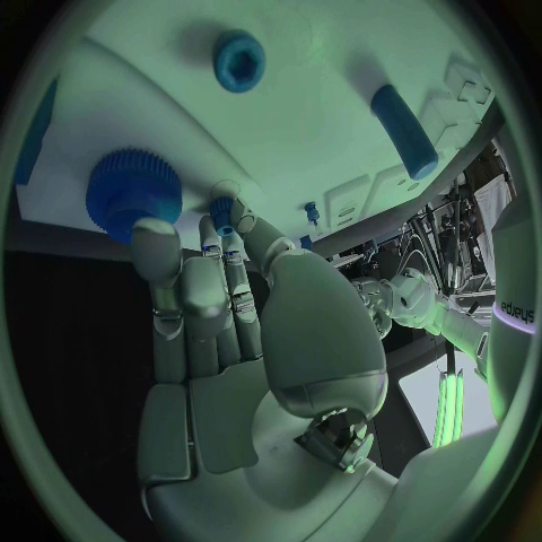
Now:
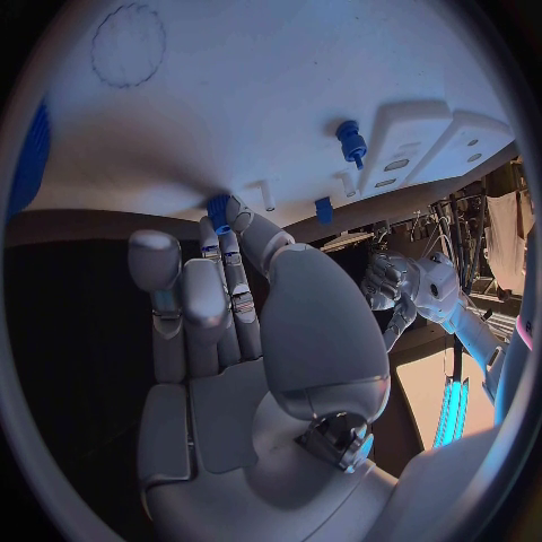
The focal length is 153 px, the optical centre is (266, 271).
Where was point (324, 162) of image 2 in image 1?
[300, 220]
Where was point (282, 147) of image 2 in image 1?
[277, 219]
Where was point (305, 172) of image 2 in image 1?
[290, 226]
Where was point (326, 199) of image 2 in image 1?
[307, 236]
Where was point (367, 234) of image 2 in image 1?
[357, 255]
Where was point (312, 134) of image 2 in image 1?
[291, 212]
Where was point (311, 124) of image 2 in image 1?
[290, 209]
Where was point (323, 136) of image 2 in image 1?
[297, 211]
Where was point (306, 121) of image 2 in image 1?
[287, 208]
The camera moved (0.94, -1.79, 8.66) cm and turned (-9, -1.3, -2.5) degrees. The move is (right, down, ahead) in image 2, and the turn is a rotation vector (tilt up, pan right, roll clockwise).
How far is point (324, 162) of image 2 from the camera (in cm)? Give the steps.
Same point in image 1: (300, 220)
Lens distortion: too large to triangulate
Estimated depth ≈ 9.5 cm
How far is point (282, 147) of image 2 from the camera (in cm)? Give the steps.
Same point in image 1: (277, 219)
Lens distortion: too large to triangulate
Estimated depth ≈ 7.4 cm
